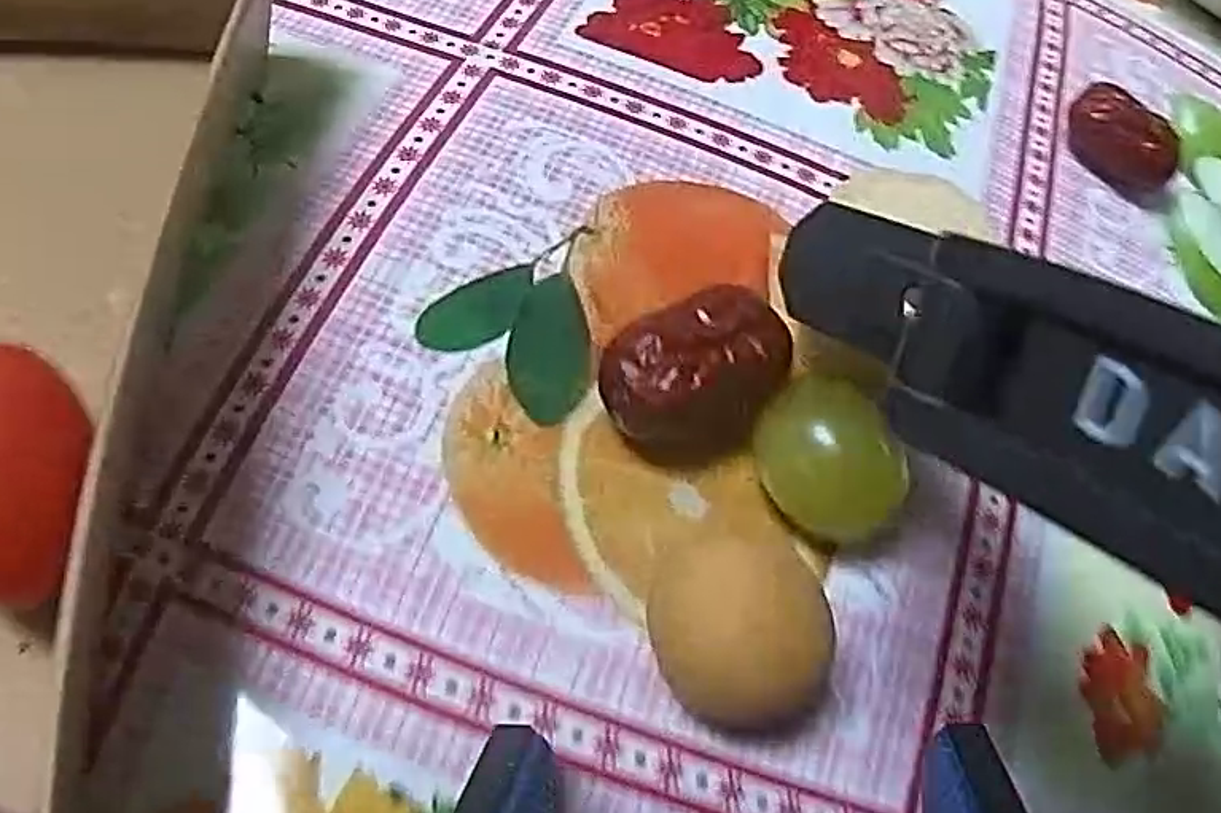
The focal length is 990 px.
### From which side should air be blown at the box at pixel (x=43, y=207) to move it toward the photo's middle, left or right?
left

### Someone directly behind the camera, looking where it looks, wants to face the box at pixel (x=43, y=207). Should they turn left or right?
left

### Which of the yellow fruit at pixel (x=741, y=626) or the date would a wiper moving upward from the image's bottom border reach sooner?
the yellow fruit

